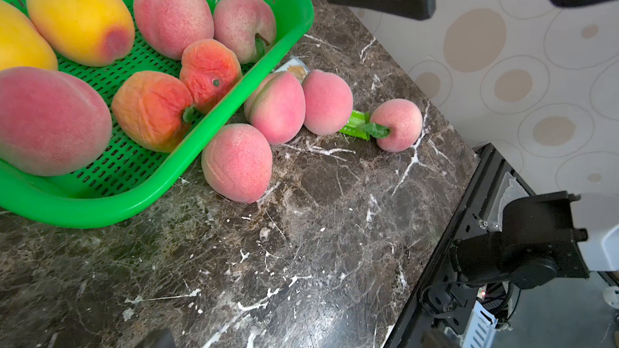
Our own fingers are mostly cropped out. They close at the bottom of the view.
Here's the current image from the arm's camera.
How far left or right should I steer the arm to line up with the green basket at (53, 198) (inches)? Positive means left.

5.8

Calculate the end-effector-frame translation, excluding approach, that aligns the gripper with the pink peach at (327, 93). Measure in inches. Count left and down as positive.

(-1.6, -1.9)

How far does the hand need to go straight ahead to be even with the pink peach at (327, 93) (inches)?

11.0

Depth to the green basket, please. Measure in inches.

6.2

